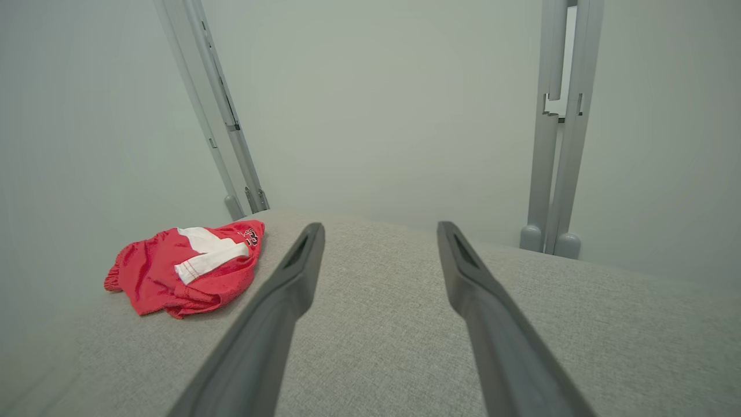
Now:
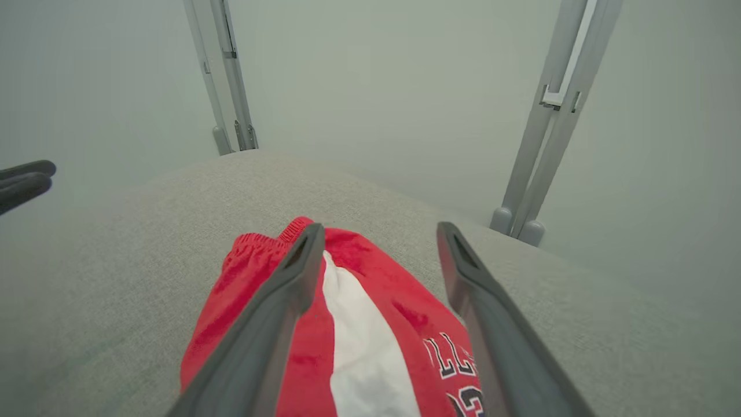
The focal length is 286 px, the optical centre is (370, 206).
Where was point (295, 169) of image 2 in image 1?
[307, 222]
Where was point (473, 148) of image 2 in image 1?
[484, 170]
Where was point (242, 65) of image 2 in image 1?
[246, 135]
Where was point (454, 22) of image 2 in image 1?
[439, 55]
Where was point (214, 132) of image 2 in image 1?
[226, 201]
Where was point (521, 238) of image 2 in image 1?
[556, 253]
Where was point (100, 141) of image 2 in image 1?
[117, 227]
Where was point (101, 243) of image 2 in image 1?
[114, 331]
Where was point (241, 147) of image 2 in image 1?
[253, 210]
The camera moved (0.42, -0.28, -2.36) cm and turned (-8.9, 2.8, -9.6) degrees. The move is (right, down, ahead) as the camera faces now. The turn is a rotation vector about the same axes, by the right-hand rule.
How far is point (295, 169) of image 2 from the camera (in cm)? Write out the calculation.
In image 1: (307, 222)
Lens distortion: small
With the camera's turn undone = (307, 222) rotated by (8.9, -2.8, 9.6) degrees = (294, 165)
Parallax in y = 165 − 169 = -4 px, too small to triangulate
Depth by eye ≈ 51.9 cm
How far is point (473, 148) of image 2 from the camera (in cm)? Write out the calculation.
In image 1: (484, 170)
Lens distortion: small
With the camera's turn undone = (484, 170) rotated by (8.9, -2.8, 9.6) degrees = (479, 144)
Parallax in x = 479 − 473 = 6 px, too small to triangulate
Depth by eye ≈ 63.8 cm
